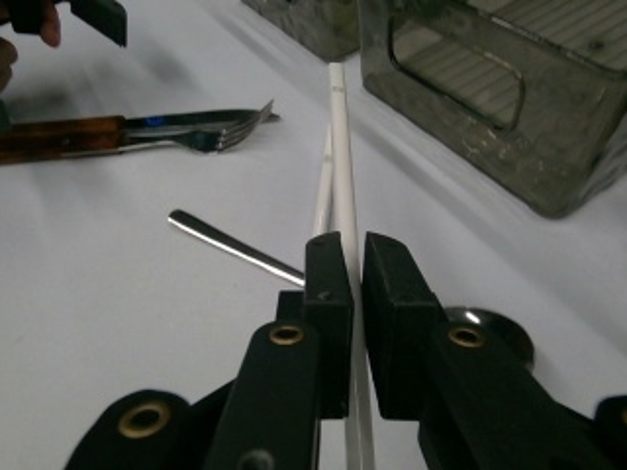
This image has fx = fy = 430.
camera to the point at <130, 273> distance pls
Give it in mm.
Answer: 216
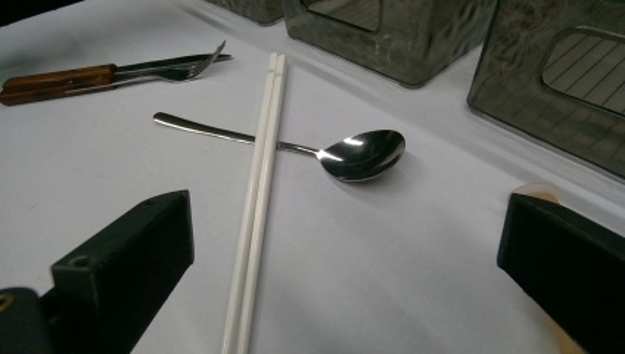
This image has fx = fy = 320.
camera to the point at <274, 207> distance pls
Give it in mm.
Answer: 172
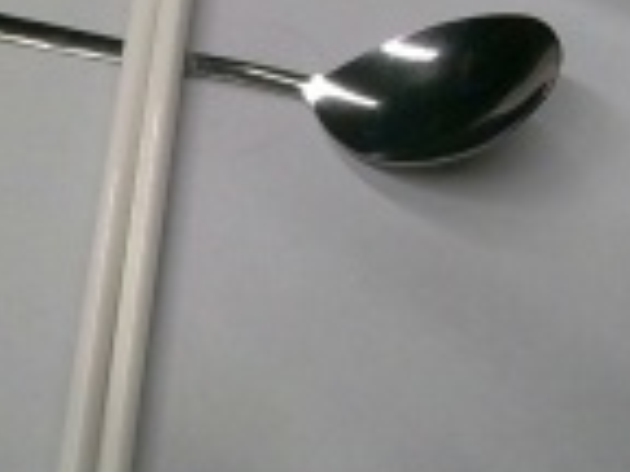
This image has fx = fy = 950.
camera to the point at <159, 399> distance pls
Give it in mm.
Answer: 157
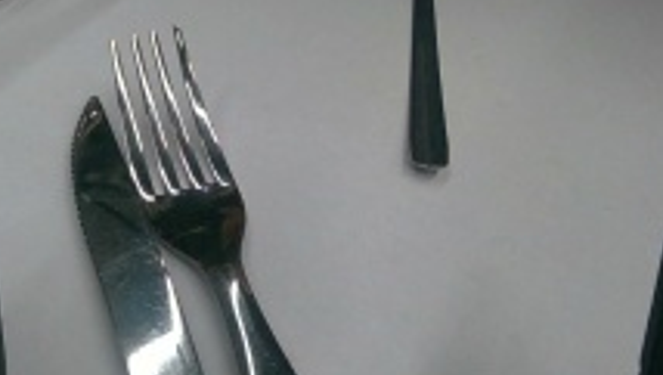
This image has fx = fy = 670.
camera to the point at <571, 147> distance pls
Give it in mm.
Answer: 202
